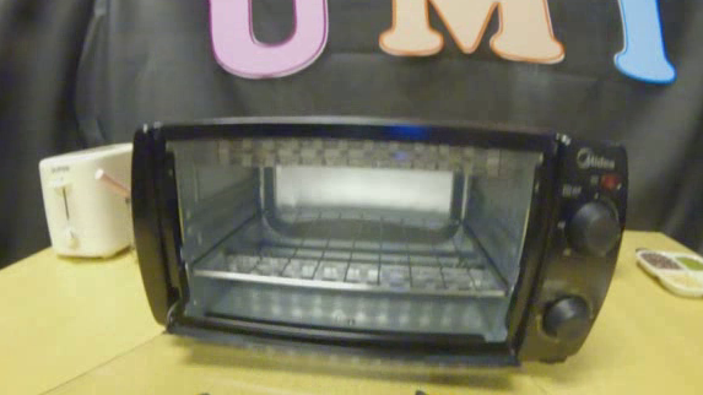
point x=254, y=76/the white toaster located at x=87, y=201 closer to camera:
white toaster located at x=87, y=201
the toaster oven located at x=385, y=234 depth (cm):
48.1
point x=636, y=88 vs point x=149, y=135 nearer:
point x=149, y=135
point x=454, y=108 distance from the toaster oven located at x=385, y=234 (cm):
37.2
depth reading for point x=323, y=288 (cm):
32.1
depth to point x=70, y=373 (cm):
24.3
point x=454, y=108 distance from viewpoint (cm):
71.9
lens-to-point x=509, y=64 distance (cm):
68.1
